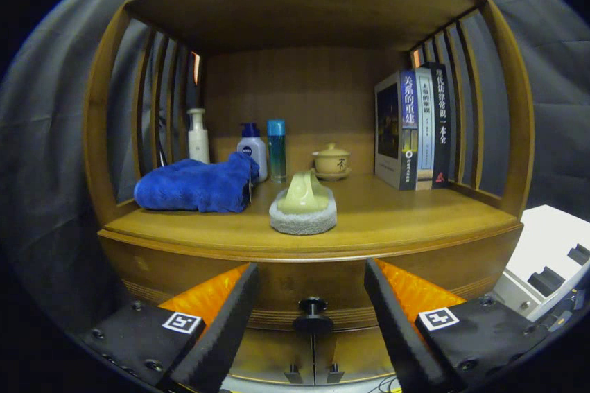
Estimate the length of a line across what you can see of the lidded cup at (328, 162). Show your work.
Physical size ≈ 7.7 cm
Opposite edges: (313, 162), (349, 162)
Size in the image = 349 − 313 = 36 px
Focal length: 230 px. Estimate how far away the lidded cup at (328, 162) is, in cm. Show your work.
Depth = focal length × physical size ÷ size in the image = 230 × 7.7 ÷ 36 = 49.2 cm
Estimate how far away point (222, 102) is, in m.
0.51
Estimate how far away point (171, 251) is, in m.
0.18
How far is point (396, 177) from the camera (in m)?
0.40
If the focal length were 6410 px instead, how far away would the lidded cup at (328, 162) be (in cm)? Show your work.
Depth = focal length × physical size ÷ size in the image = 6410 × 7.7 ÷ 36 = 1371.0 cm
